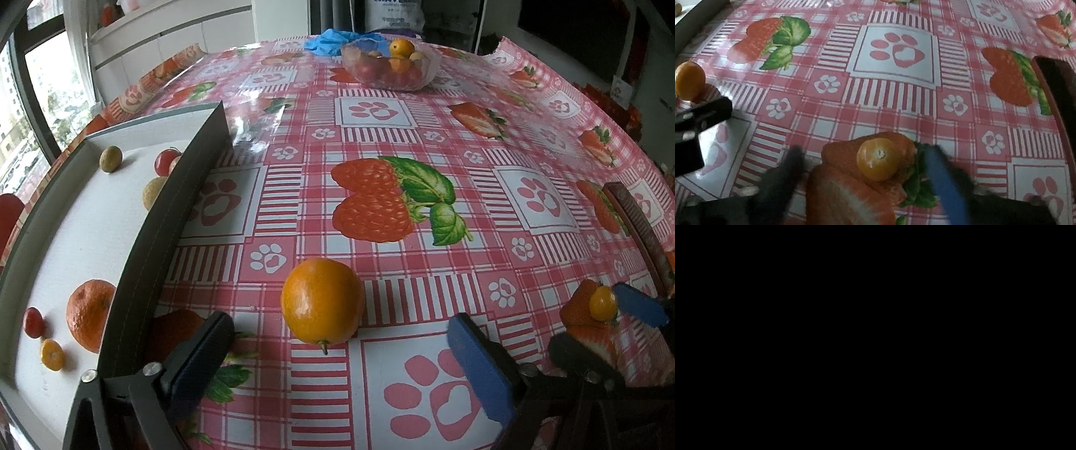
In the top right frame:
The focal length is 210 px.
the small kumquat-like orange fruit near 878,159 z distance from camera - 9.5 centimetres.
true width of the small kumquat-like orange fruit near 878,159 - 2.0 centimetres.
